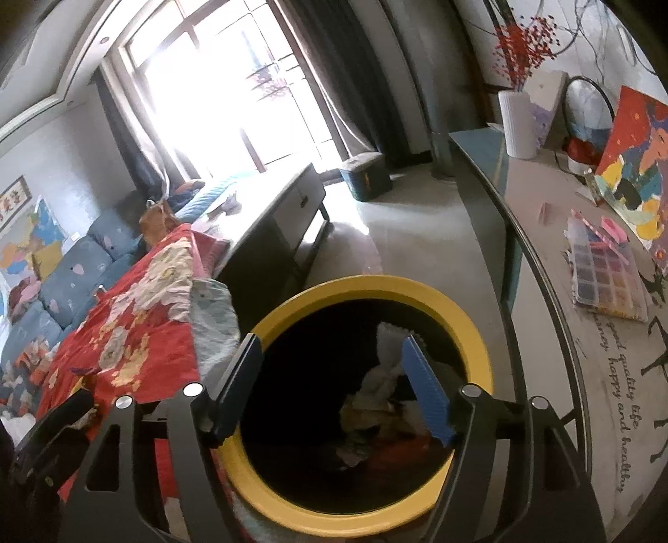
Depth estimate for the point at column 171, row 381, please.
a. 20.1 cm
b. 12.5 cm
a
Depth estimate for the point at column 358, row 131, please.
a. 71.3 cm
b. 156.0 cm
b
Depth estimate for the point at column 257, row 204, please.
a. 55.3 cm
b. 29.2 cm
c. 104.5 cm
c
